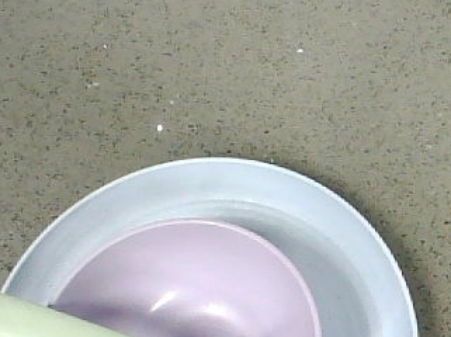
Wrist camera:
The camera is 36.2 cm above the table.
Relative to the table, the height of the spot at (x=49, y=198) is 0.0 cm.
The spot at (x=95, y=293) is 4.5 cm above the table.
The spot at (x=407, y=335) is 2.7 cm above the table.
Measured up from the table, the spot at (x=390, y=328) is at 2.1 cm.
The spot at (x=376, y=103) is 0.0 cm above the table.
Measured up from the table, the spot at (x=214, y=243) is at 4.9 cm.
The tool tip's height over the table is 24.0 cm.
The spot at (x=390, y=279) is 2.8 cm above the table.
